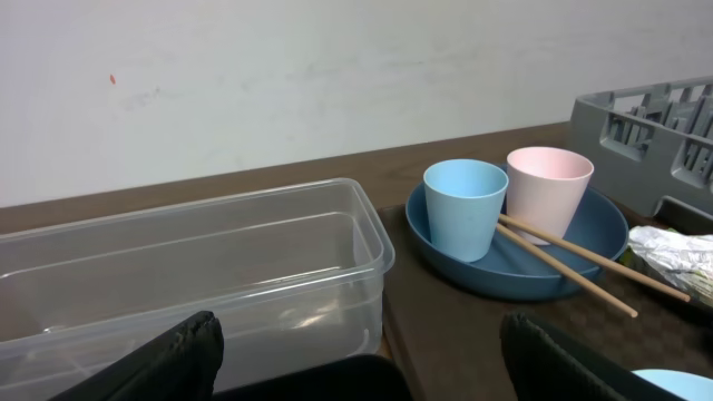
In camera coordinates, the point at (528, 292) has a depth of 29.6 centimetres.
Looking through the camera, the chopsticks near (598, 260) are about 27.6 centimetres away.
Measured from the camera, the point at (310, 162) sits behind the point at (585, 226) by 25.1 centimetres.
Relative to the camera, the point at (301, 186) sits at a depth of 32.7 centimetres.
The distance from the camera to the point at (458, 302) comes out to 31.9 centimetres.
